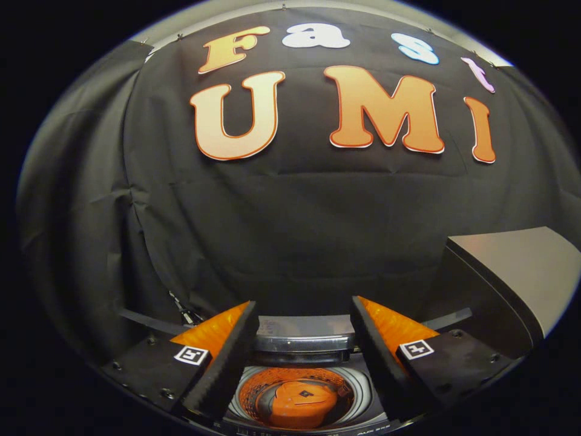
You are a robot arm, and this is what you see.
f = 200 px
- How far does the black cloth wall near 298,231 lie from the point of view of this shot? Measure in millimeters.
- about 479 millimeters
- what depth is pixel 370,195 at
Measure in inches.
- about 17.1 inches
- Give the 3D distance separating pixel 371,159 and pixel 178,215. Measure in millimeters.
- about 552 millimeters
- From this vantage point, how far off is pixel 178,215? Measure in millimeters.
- about 511 millimeters
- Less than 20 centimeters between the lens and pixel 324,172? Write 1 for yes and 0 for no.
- 0
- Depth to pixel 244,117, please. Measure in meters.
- about 0.404 meters
